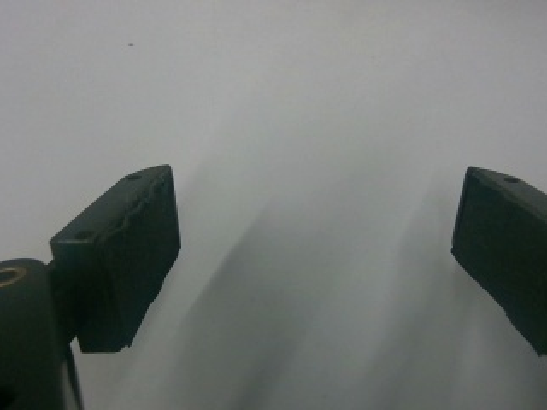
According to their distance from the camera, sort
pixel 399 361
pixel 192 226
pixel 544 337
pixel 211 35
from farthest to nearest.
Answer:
1. pixel 211 35
2. pixel 192 226
3. pixel 399 361
4. pixel 544 337

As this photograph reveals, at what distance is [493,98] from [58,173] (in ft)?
0.53

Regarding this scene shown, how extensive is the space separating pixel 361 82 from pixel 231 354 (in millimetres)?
106

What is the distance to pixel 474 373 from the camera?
0.09 metres

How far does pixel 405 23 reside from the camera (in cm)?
15.1

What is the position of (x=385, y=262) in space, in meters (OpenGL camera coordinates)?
(0.033, -0.017, -0.109)

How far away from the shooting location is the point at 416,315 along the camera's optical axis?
0.332ft

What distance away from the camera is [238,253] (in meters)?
0.12

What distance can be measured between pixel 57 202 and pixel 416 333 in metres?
0.13

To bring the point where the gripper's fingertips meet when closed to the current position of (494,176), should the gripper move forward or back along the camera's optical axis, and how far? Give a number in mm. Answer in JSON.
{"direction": "back", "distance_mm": 21}

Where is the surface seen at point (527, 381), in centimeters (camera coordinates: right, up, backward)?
(6.4, -4.5, -9.0)

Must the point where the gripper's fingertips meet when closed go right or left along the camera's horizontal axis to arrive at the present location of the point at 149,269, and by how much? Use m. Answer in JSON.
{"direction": "left", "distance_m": 0.038}

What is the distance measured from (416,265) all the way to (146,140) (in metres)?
0.11

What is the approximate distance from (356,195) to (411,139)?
2.9cm

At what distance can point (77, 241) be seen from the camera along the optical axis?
0.219 ft

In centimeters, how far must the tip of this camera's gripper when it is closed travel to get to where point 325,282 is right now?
2.8

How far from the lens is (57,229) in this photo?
0.430ft

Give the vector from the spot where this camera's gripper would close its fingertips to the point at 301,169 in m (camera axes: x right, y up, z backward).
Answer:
(-0.001, 0.007, -0.020)

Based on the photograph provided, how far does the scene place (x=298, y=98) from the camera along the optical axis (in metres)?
0.14

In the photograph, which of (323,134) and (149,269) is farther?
(323,134)

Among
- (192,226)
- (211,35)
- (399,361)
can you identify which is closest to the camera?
(399,361)

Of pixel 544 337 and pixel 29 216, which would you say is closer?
pixel 544 337

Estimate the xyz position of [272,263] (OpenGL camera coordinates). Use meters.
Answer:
(0.000, -0.018, -0.114)

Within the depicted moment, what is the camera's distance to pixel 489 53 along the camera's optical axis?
0.451 feet

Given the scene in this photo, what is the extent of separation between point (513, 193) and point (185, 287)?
0.300 ft

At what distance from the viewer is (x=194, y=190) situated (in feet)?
0.43

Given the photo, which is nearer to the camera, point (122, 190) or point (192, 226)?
point (122, 190)
